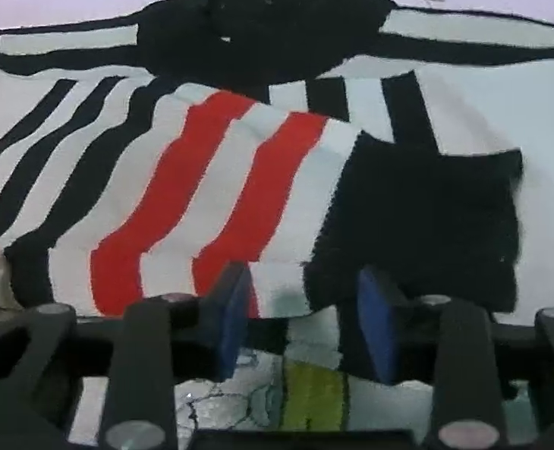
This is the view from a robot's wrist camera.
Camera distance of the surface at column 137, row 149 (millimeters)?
243 mm
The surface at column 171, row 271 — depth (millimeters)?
209 mm
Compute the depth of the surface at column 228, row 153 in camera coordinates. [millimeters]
236 mm
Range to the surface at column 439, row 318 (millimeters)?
96 mm
